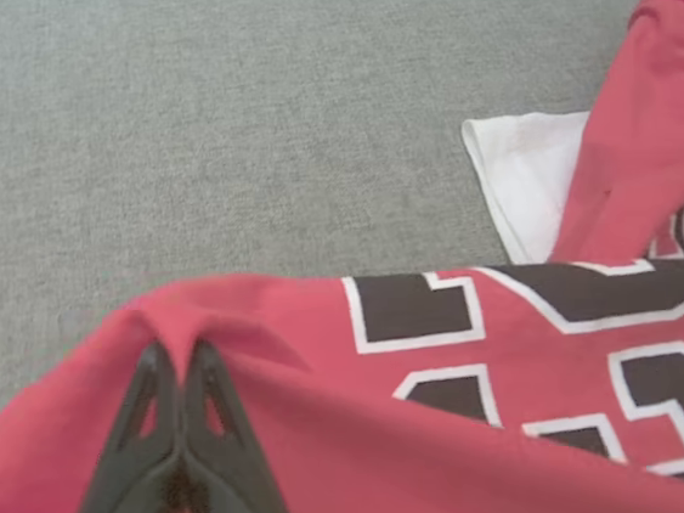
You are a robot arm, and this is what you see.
| 3D distance between the spot at <616, 129> and the spot at <68, 58> | 7.5 in |
| depth reading for the spot at <79, 38> | 9.0 in |
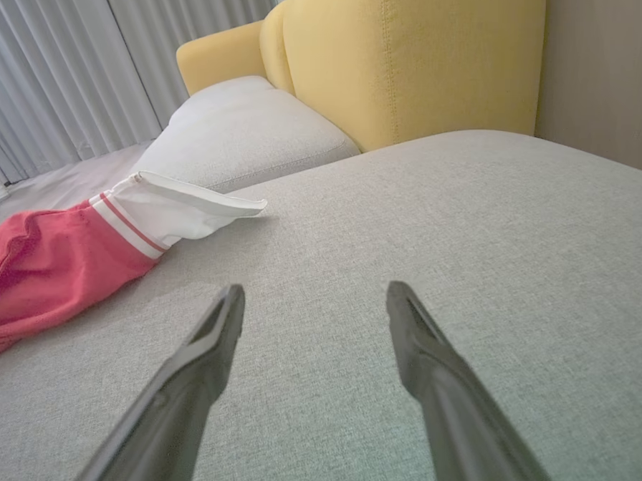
| 3D distance between the garment near <16, 281> and the spot at <46, 223> | 2.0 in |
| depth reading for the garment near <16, 281> | 10.3 in |
